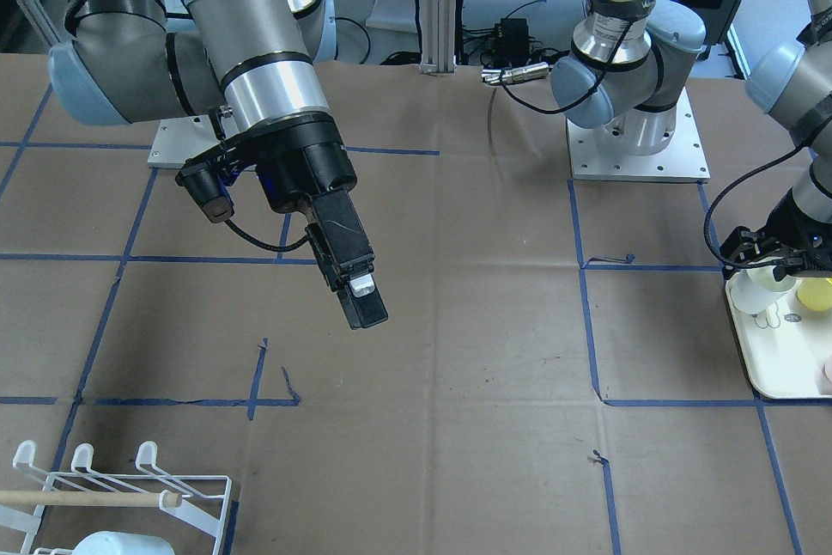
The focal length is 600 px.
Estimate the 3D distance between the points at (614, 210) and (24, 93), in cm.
110.4
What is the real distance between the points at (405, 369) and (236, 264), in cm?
33.1
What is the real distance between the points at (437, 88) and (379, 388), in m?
0.628
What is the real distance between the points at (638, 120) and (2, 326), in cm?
106.5
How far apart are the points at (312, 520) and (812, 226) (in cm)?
73.4
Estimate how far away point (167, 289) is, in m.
0.927
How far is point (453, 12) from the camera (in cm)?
108.5
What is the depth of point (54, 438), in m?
0.802
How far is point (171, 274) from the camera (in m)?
0.940
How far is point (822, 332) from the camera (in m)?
0.942
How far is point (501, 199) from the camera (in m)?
1.043
